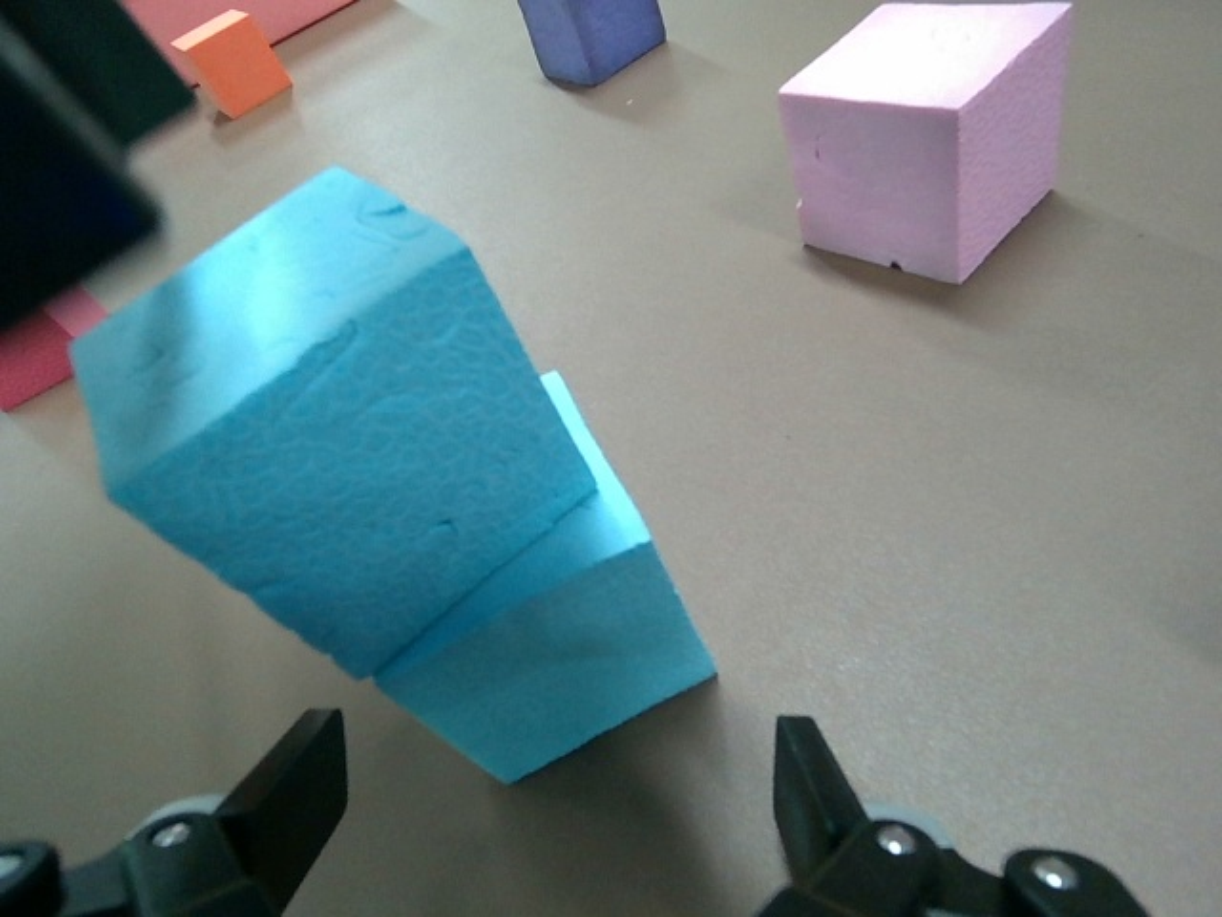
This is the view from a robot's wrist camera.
**Give me the width of the blue block seen at x=325, y=415, please. [m] No need to be exact.**
~0.06 m

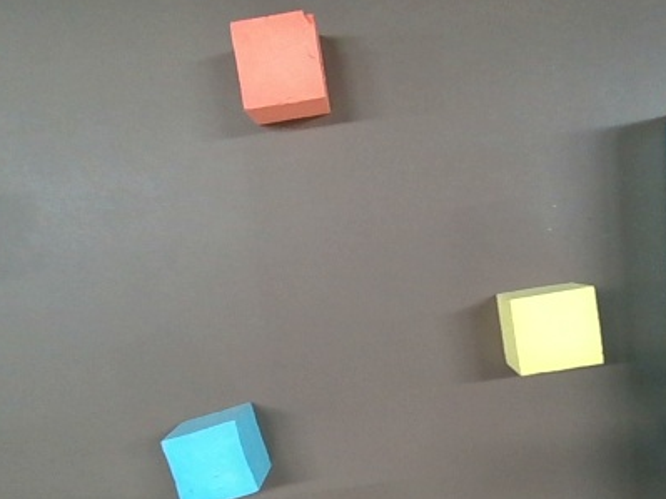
**Give me the width of the block seen at x=276, y=47, please. [m] No need to be exact.**
~0.06 m

